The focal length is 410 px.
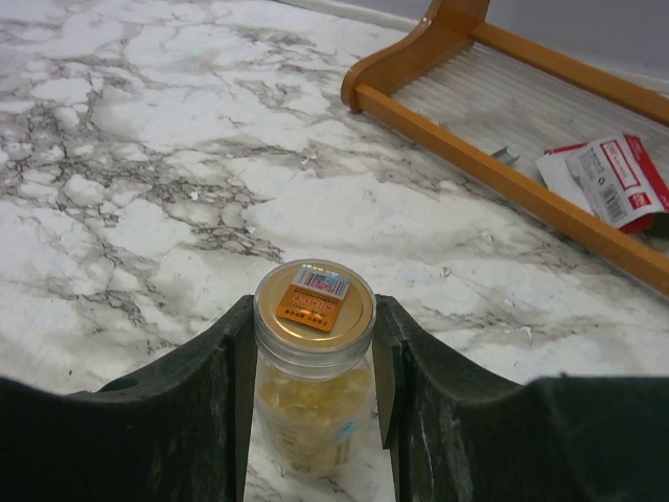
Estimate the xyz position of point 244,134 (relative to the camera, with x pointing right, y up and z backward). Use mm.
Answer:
(-76, 97, -338)

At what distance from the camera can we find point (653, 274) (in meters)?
0.231

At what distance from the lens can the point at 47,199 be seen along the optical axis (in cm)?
29.3

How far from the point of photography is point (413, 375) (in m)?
0.082

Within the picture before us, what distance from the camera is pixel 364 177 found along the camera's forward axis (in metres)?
0.309

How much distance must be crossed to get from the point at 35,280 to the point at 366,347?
0.764ft

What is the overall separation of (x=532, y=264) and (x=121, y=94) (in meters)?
0.371

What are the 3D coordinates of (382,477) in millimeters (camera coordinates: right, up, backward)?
(21, -104, -190)

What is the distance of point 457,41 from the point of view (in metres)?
0.398

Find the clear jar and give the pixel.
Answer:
(314, 361)

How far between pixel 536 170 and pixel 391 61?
0.490ft

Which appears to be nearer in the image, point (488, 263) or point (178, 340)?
point (178, 340)

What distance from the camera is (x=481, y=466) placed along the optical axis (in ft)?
0.178

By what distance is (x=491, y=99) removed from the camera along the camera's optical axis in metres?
0.367

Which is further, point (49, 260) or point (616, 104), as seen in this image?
point (616, 104)

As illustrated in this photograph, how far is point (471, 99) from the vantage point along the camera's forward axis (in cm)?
36.7

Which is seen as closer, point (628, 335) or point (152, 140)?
point (628, 335)

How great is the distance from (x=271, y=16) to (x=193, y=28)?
87 mm
